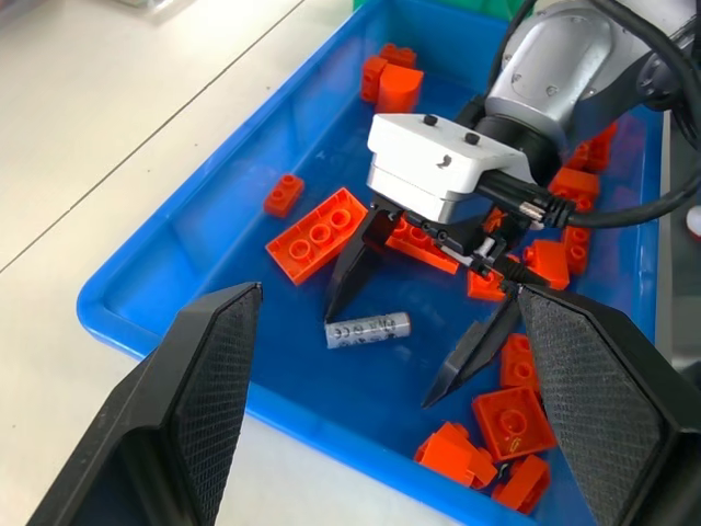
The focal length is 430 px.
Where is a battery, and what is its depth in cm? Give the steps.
Location: (367, 330)
Opposite edges: (327, 336), (409, 324)
Span in pixels = √((409 - 327)² + (336 - 324)²) = 83 px
Actual span ≈ 4.4 cm
Distance from the camera = focal length × actual span / span in pixels = 430 × 4.4 / 83 = 22.8 cm
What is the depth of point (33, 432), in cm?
20.3
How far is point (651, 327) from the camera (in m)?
0.188
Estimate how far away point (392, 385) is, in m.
0.220
